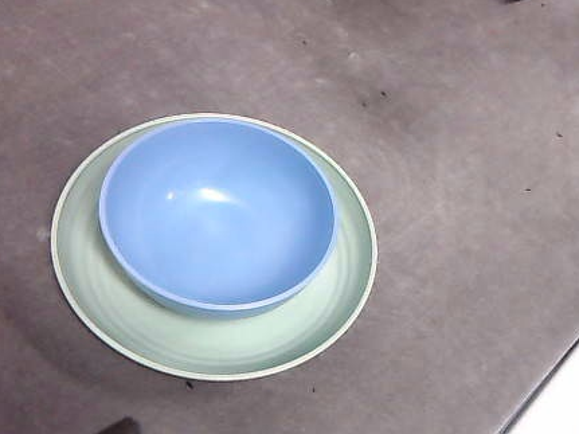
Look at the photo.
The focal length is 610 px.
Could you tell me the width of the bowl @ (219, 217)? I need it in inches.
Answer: approx. 5.5 inches
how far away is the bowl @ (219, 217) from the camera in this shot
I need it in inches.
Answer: approx. 16.2 inches
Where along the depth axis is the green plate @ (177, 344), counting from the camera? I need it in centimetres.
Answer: approx. 36.2 centimetres
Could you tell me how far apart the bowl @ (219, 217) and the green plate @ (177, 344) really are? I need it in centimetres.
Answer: approx. 9.5 centimetres
